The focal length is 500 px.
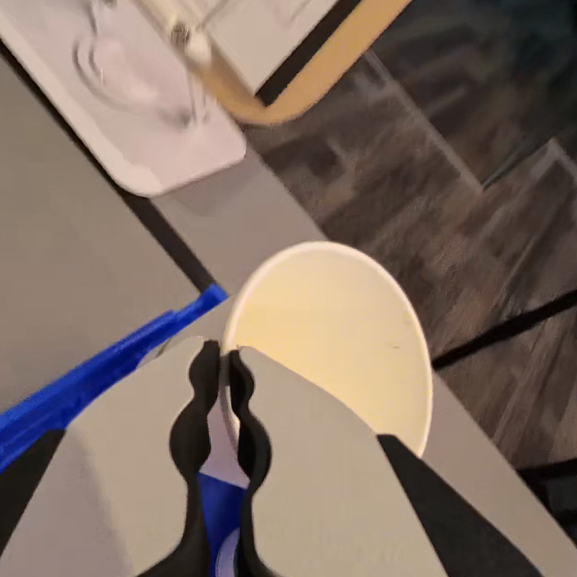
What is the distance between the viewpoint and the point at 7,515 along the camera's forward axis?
0.215 ft

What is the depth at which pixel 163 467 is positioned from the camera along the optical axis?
7.9 centimetres

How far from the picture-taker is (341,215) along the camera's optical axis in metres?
1.928

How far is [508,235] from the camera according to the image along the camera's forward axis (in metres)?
2.672

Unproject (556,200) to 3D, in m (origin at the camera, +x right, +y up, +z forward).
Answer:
(1.499, 0.428, 3.269)

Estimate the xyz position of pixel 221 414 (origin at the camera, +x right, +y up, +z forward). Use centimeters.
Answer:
(-2.0, -3.7, 13.6)

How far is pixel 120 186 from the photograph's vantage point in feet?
1.375

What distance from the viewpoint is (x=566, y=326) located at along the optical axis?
8.283 ft

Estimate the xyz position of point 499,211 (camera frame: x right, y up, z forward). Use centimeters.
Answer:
(100.0, 31.8, 273.7)

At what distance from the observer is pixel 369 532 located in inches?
2.80

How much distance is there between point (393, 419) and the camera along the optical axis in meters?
0.185

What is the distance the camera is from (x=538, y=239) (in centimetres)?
284.0

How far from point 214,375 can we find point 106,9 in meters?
0.502

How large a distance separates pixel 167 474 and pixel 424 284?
2.006 m
